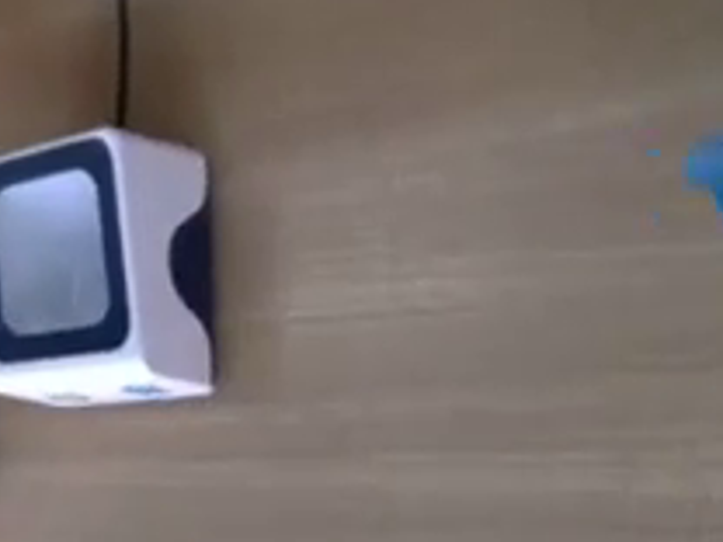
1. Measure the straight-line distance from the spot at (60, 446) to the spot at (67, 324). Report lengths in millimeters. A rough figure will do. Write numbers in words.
Ninety-one millimetres
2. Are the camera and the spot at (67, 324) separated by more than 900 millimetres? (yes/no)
No
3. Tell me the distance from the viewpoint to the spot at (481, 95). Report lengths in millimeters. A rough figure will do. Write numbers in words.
Four hundred sixty-three millimetres
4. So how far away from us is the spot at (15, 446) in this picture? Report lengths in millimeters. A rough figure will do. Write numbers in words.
Five hundred fifty-one millimetres
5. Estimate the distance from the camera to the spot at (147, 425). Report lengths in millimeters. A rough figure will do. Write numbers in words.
Five hundred fourteen millimetres
